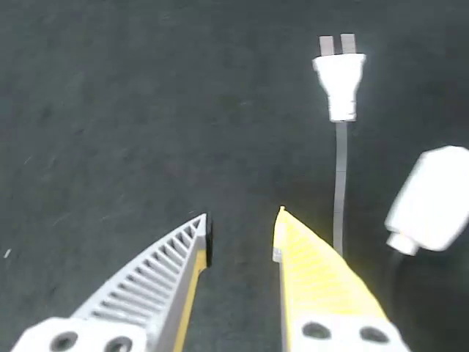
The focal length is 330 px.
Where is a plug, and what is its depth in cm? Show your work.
Pixel: (339, 71)
Opposite edges: (319, 78), (360, 78)
Span in the image = 360 - 319 = 41 px
Physical span: about 2.6 cm
Depth = focal length * physical span / span in the image = 330 * 2.6 / 41 = 20.9 cm
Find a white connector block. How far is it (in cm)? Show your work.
Pixel: (429, 213)
Opposite edges: (407, 253), (465, 149)
Span in the image = sqrt((465 - 407)^2 + (253 - 149)^2) = 119 px
Physical span: about 5.7 cm
Depth = focal length * physical span / span in the image = 330 * 5.7 / 119 = 15.8 cm
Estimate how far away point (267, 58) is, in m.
0.213
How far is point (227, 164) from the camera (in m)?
0.200
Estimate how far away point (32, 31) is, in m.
0.236
